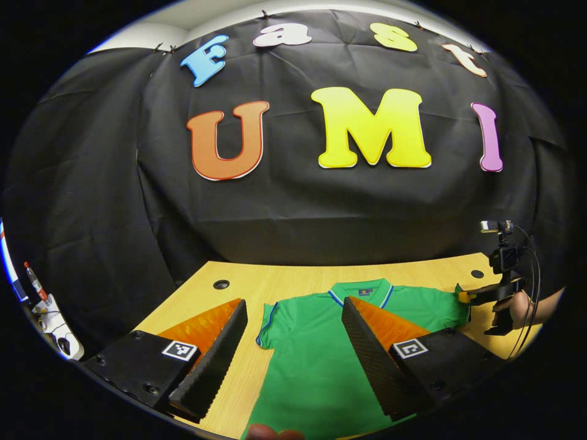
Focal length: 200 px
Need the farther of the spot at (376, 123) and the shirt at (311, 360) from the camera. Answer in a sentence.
Of the spot at (376, 123) and the shirt at (311, 360), the one with the larger depth is the spot at (376, 123).
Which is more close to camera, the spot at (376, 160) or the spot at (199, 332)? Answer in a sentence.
Checking the spot at (376, 160) against the spot at (199, 332), the one with less depth is the spot at (199, 332).
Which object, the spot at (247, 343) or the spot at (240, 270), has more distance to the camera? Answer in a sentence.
Given the spot at (247, 343) and the spot at (240, 270), the farther one from the lens is the spot at (240, 270).
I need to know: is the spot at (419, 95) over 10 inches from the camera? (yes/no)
yes
